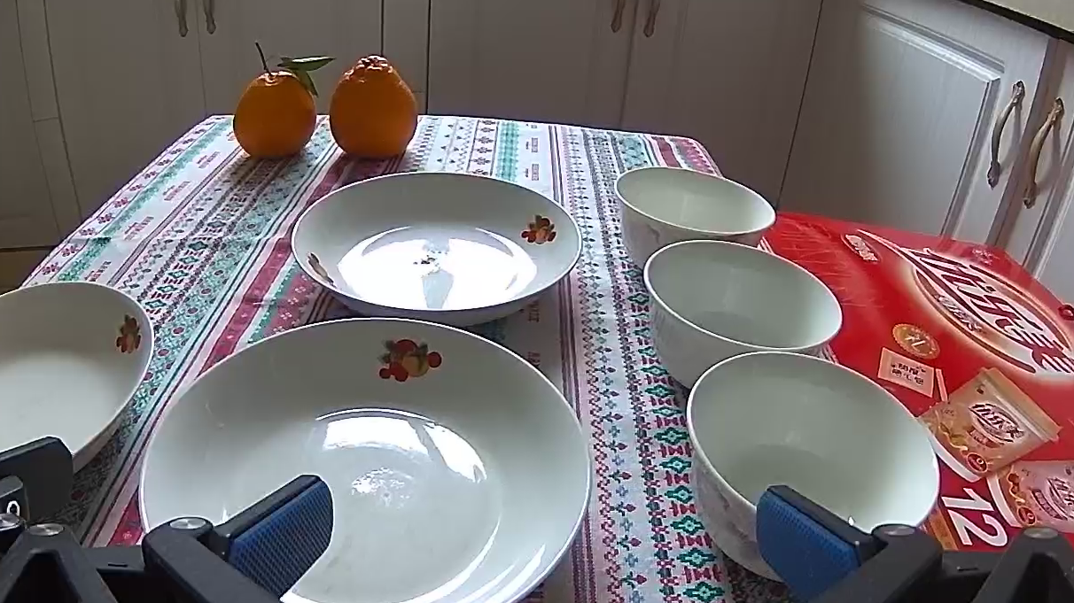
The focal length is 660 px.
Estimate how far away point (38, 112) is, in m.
1.064
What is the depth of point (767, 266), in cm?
37.3
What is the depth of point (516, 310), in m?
0.359
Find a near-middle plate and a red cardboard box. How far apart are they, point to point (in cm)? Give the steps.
Near-middle plate: at (438, 248), depth: about 44.0 cm
Red cardboard box: at (994, 363), depth: about 41.9 cm
Difference across the image: about 42.2 cm
Depth difference = 44.0 - 41.9 = 2.1 cm
Distance = sqrt(difference across the image^2 + depth difference^2) = sqrt(42.2^2 + 2.1^2) = 42.3 cm
